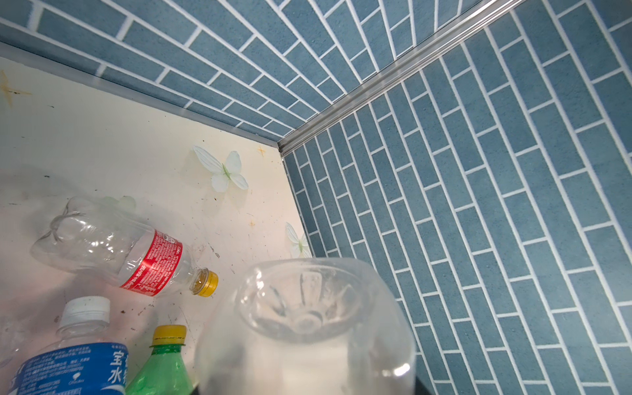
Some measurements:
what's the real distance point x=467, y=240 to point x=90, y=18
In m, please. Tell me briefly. Straight line: 0.679 m.
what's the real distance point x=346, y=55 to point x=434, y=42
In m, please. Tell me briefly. Straight line: 0.198 m.
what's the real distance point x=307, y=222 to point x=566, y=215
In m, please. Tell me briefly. Straight line: 0.543 m.
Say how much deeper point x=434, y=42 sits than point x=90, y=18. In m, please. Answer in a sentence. That's about 0.219 m.
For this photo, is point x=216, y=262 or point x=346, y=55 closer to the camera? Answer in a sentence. Point x=216, y=262 is nearer.
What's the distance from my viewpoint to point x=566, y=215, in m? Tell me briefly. 0.400 m from the camera.
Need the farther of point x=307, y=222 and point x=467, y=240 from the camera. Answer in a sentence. That would be point x=307, y=222.
